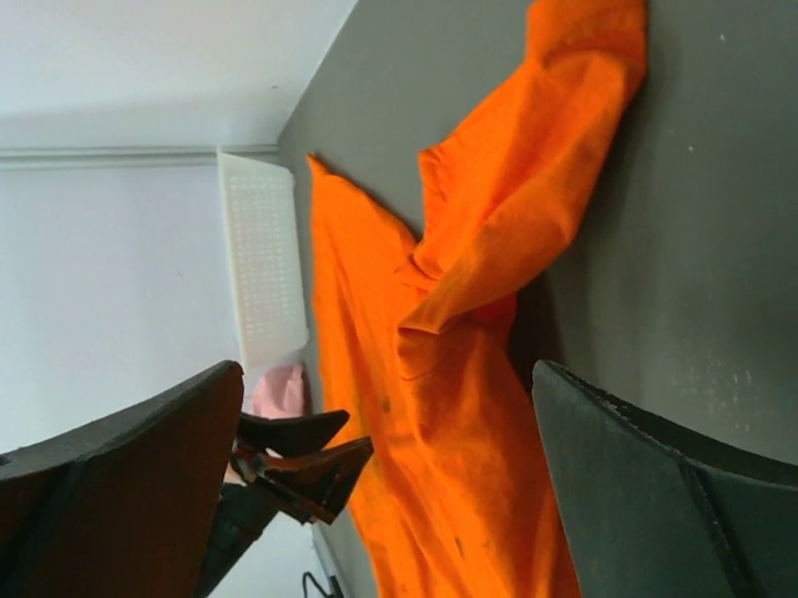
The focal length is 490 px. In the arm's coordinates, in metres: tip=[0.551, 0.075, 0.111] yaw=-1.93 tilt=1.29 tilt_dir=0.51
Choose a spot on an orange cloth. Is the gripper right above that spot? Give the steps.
Orange cloth: pixel (533, 152)
Going straight down, the gripper lands at: (604, 343)
Offset right in the picture ≈ -0.037 m
Offset up in the picture ≈ 0.070 m
Picture right, in the arm's axes = (cos(yaw), sin(yaw)) = (cos(-1.93), sin(-1.93)) = (-0.352, -0.936)
Picture up, in the arm's axes = (-sin(yaw), cos(yaw)) = (0.936, -0.352)
Move = offset right * picture right + offset up * picture up = -0.037 * (-0.352, -0.936) + 0.070 * (0.936, -0.352) = (0.079, 0.010) m
Goal = tip + move = (0.551, 0.075) + (0.079, 0.010) = (0.630, 0.085) m
Length of the move = sqrt(0.079^2 + 0.010^2) = 0.080 m
Lined up (within 0.02 m)? 0.080 >= 0.02, so no
